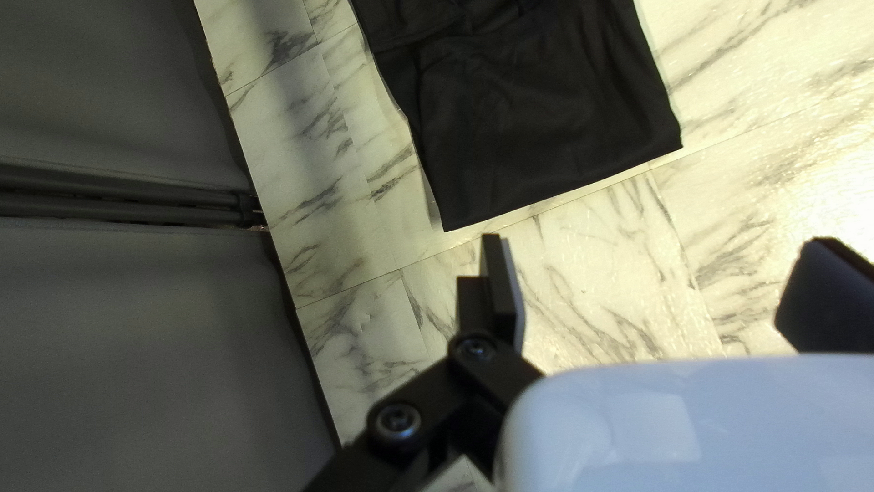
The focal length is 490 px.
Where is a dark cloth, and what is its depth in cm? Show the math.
Position in the image: (523, 81)
Endpoints: (406, 116), (640, 27)
Apparent size = √((640 − 406)² + (116 − 27)²) = 250 px
Actual size ≈ 26.9 cm
Distance from the camera = focal length × actual size ÷ apparent size = 490 × 26.9 ÷ 250 = 52.7 cm
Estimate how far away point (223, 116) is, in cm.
67.8
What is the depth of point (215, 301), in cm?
55.8
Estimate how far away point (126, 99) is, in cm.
55.6
